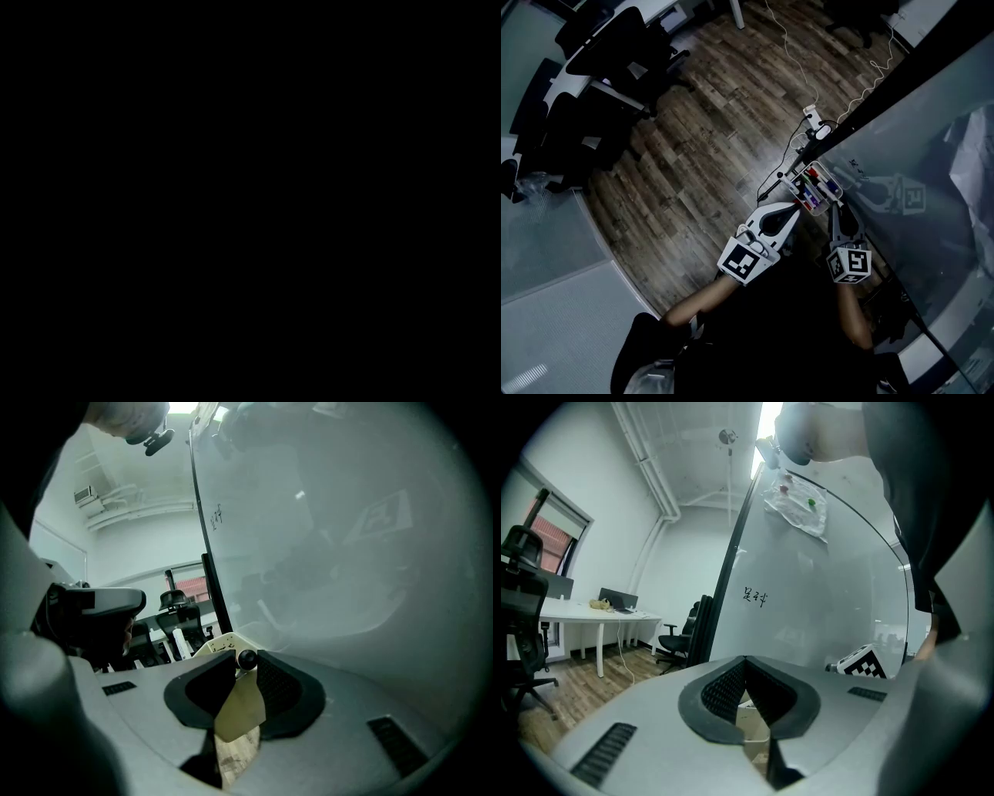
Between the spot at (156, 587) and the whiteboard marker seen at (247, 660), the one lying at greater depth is the spot at (156, 587).
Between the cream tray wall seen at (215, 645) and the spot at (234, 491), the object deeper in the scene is the cream tray wall seen at (215, 645).
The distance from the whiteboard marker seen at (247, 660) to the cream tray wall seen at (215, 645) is 122 mm.
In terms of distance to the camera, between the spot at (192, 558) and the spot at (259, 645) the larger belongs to the spot at (192, 558).
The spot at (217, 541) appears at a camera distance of 170 mm.
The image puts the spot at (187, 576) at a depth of 2187 mm.
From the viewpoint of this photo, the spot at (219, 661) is 82 mm away.
